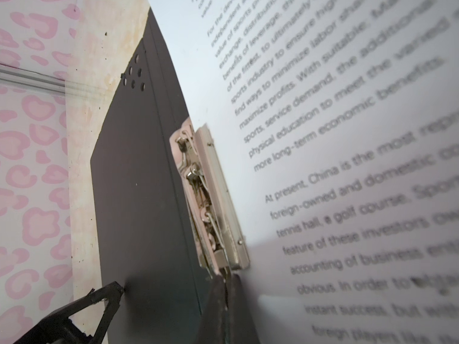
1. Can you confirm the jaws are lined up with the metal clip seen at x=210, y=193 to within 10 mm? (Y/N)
N
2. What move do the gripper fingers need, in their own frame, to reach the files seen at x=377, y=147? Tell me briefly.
The move is 42 mm to the right, 68 mm up and 10 mm back.
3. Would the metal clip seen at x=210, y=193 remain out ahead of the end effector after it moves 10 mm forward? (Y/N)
Y
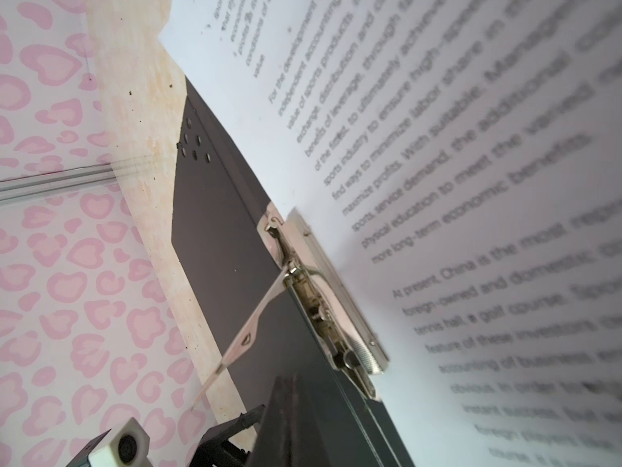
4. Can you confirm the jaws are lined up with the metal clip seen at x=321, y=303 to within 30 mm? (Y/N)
Y
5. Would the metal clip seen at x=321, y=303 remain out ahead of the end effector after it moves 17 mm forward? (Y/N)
Y
